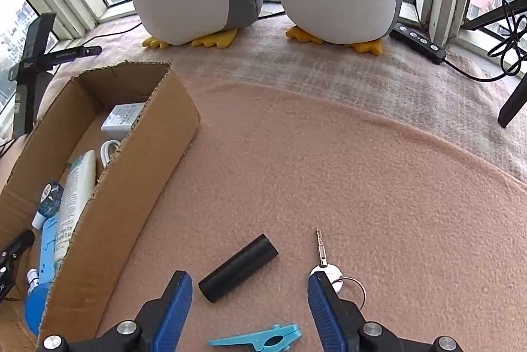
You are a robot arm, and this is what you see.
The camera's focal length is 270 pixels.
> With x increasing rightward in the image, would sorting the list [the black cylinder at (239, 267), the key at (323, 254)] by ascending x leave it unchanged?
yes
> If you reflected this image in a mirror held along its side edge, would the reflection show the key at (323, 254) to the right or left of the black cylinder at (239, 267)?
left
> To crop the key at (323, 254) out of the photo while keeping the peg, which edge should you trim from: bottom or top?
top
